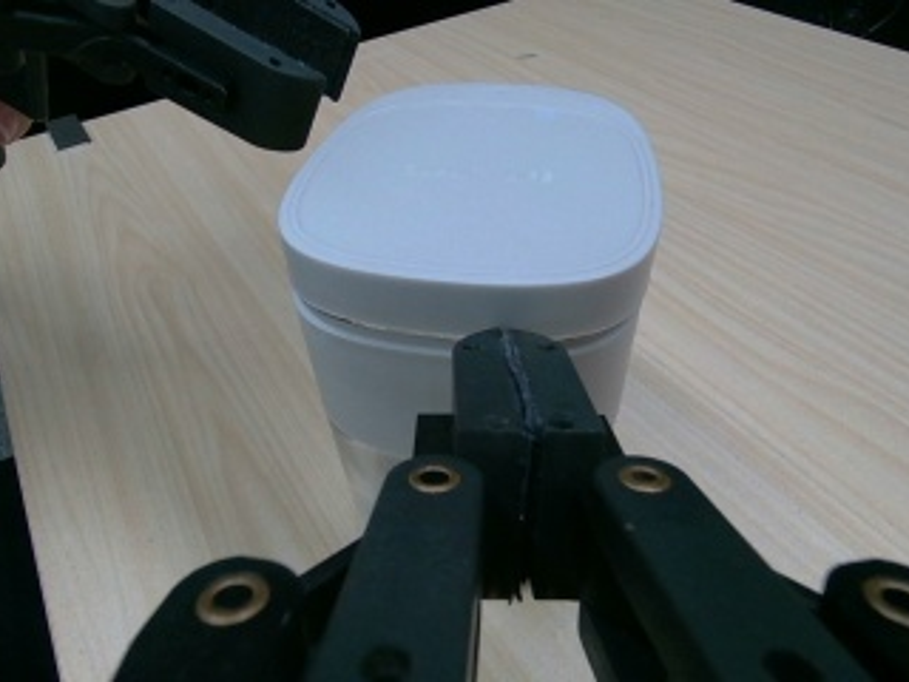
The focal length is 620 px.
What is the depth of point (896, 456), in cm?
21.0
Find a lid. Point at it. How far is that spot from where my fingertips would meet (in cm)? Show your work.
Where the fingertips would meet: at (499, 376), depth: about 11.2 cm
Lid: at (470, 211), depth: about 10.2 cm
Ahead = object depth - fingertip depth = 10.2 - 11.2 = -1.0 cm
Right of the fingertips: about -0.6 cm
Down from the fingertips: about -2.8 cm
Straight-line distance = sqrt(ahead^2 + right^2 + down^2) = sqrt((-1.0)^2 + (-0.6)^2 + (-2.8)^2) = 3.0 cm
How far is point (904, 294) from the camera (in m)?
0.266
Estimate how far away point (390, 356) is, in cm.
10.4
